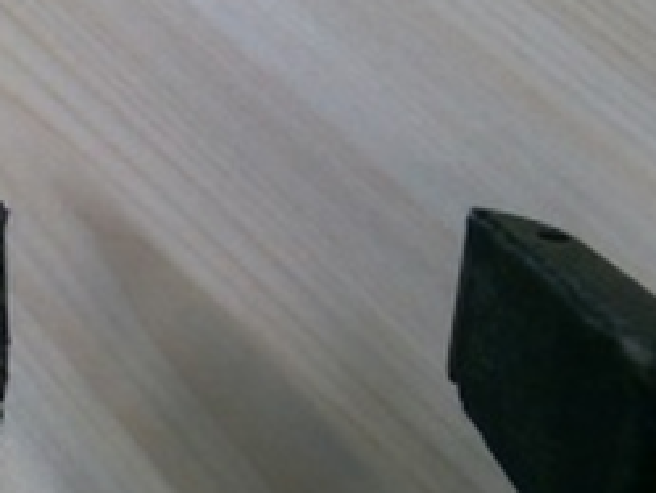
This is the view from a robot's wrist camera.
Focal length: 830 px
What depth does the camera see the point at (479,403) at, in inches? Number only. 3.9
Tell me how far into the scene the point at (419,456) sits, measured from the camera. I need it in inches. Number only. 5.1
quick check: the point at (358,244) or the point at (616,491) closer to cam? point at (616,491)
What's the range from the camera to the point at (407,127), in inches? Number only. 5.5
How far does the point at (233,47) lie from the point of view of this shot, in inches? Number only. 5.5
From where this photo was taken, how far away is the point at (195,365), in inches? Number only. 5.1
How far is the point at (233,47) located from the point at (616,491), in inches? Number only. 3.6
